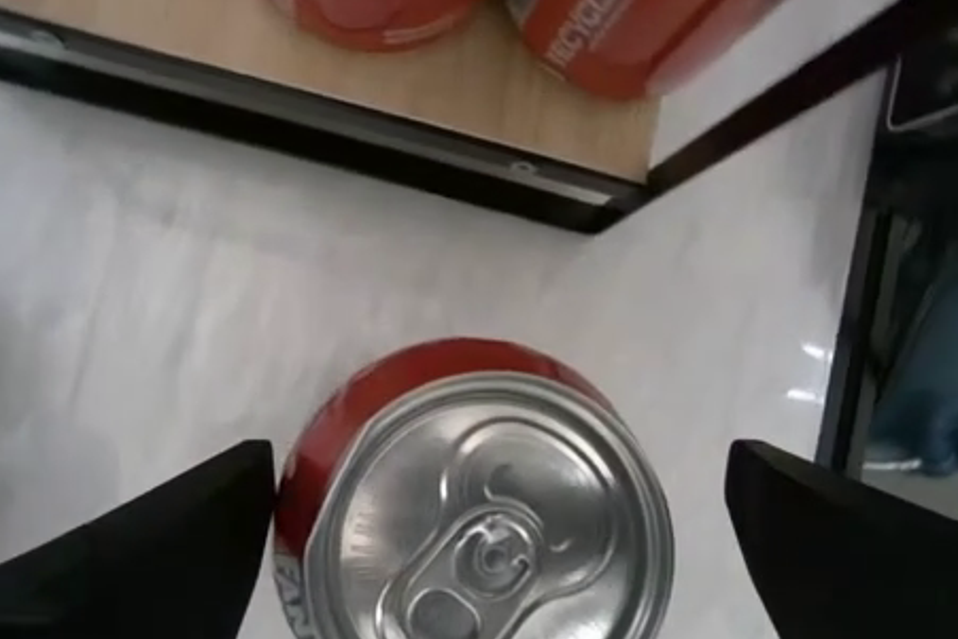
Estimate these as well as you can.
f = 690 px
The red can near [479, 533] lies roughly 0.6 in from the fingertips.
